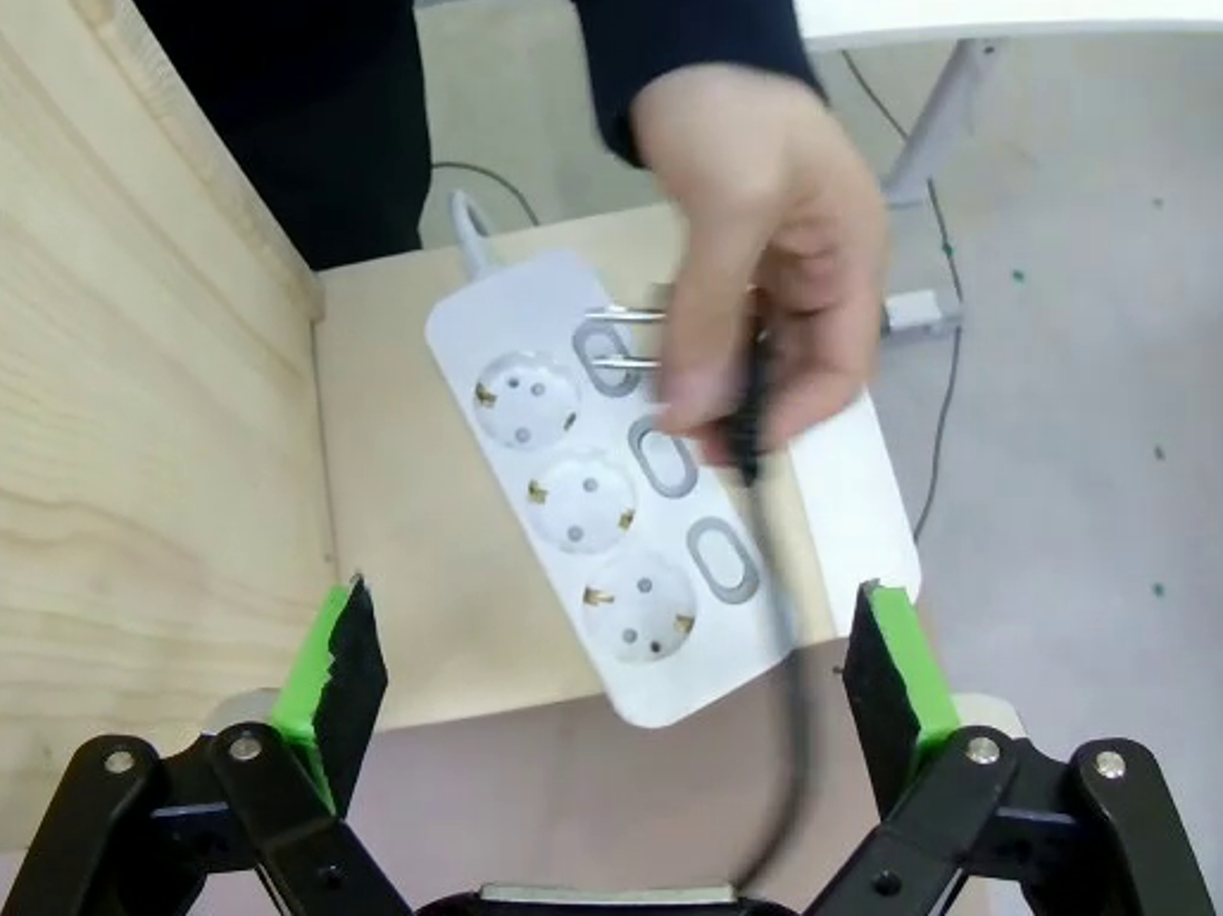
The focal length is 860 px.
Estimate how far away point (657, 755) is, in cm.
34.7
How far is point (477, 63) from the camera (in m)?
1.629
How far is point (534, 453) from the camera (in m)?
0.302
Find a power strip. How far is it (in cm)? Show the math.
Position in the image: (648, 553)
Edge pixels: (494, 269), (722, 695)
Span in the image = √((722 − 494)² + (695 − 269)²) = 483 px
Real span ≈ 17.6 cm
Depth = focal length × real span ÷ span in the image = 860 × 17.6 ÷ 483 = 31.3 cm
